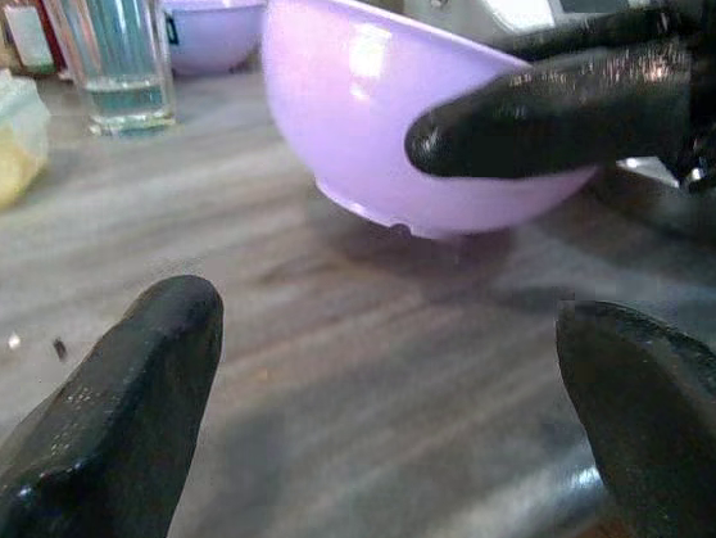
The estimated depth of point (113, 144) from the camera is 334 millimetres.
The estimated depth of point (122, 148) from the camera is 327 millimetres.
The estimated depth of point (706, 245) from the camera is 209 millimetres.
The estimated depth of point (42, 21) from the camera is 492 millimetres.
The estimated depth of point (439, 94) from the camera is 139 millimetres.
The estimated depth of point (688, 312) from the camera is 172 millimetres.
